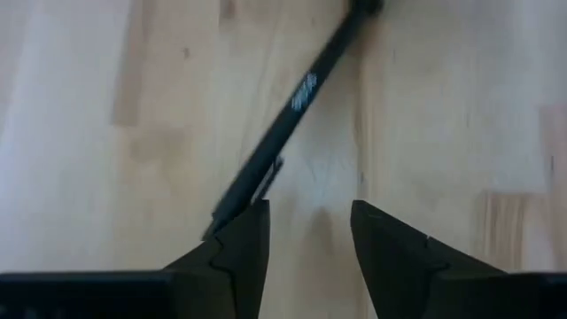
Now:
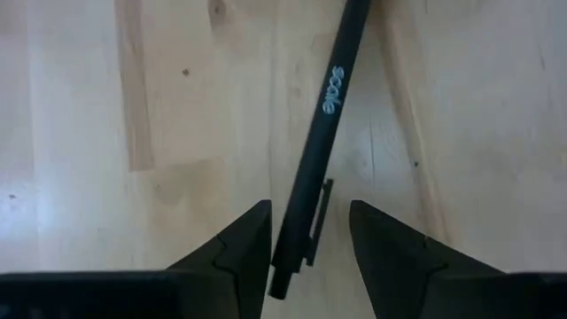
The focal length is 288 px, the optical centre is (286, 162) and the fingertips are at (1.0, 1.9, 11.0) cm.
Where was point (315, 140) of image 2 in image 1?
[279, 129]
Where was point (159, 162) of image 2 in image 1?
[141, 122]
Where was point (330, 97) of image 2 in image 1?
[300, 95]
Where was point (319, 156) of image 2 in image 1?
[278, 141]
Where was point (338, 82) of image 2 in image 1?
[310, 86]
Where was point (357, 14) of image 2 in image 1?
[341, 39]
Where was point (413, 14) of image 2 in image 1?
[383, 63]
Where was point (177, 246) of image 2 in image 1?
[140, 211]
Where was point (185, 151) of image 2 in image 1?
[168, 118]
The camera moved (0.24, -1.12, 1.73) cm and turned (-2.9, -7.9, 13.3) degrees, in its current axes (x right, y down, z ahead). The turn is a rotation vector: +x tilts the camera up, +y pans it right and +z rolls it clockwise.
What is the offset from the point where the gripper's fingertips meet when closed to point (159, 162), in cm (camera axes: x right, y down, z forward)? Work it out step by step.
Match in image 1: (141, 122)
Lens distortion: small
With the camera's turn undone = (141, 122) rotated by (2.9, 7.9, -13.3) degrees = (180, 138)
Shift in y = 138 − 162 = -24 px
Pixels from centre = 138 − 162 = -24 px
Depth = (focal length × move down − pixels from centre × move ahead) / shift = (288 × (-1.12) − (-24) × 1.73) / (-24) = (-322.56 − (-41.52)) / (-24) = -281.04 / (-24) = 11.7 cm
Right of the camera = (x − centre x) × depth / focal length = (159 − 286) × 11.7 / 288 = -5.2 cm
Down from the camera = (y − centre y) × depth / focal length = (162 − 162) × 11.7 / 288 = 0.0 cm
From the fingertips = (right, down, depth) − fingertips = (-5.2, 0.0, 11.7) − (1.0, 1.9, 11.0) = (-6.2, -1.9, 0.7) cm
Would the fingertips close on that exact spot? no
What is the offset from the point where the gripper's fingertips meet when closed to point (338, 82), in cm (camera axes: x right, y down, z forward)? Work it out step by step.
Match in image 1: (310, 86)
Lens distortion: small, but the shift is too small to rely on once the turn is undone
Depth ≈ 10.4 cm
Right of the camera = (x − centre x) × depth / focal length = (338 − 286) × 10.4 / 288 = 1.9 cm
Down from the camera = (y − centre y) × depth / focal length = (82 − 162) × 10.4 / 288 = -2.9 cm
From the fingertips = (right, down, depth) − fingertips = (1.9, -2.9, 10.4) − (1.0, 1.9, 11.0) = (0.9, -4.8, -0.6) cm
Would the fingertips close on that exact spot? no
